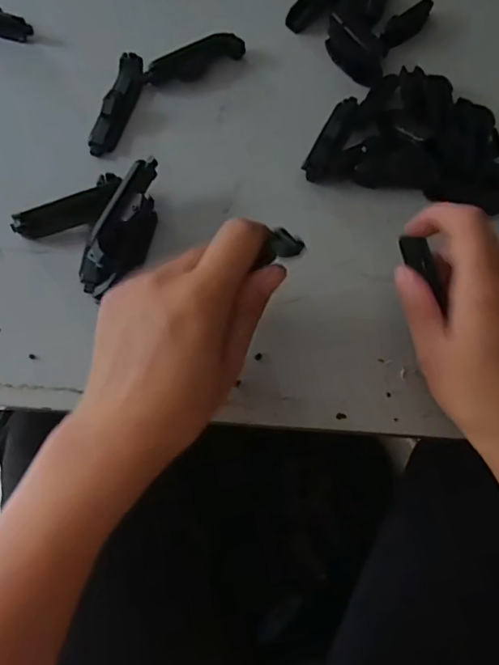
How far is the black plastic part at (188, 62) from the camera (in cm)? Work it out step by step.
Endpoints: (145, 82), (242, 40)
Actual size ≈ 7.3 cm
Size in pixels = √((242 − 145)² + (82 − 40)²) = 106 px
Focal length ≈ 510 px
Depth = focal length × actual size / size in pixels = 510 × 7.3 / 106 = 35.1 cm
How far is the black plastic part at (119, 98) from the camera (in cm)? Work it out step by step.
Endpoints: (138, 55), (96, 157)
Actual size ≈ 7.4 cm
Size in pixels = √((138 − 96)² + (157 − 55)²) = 110 px
Depth = focal length × actual size / size in pixels = 510 × 7.4 / 110 = 34.3 cm
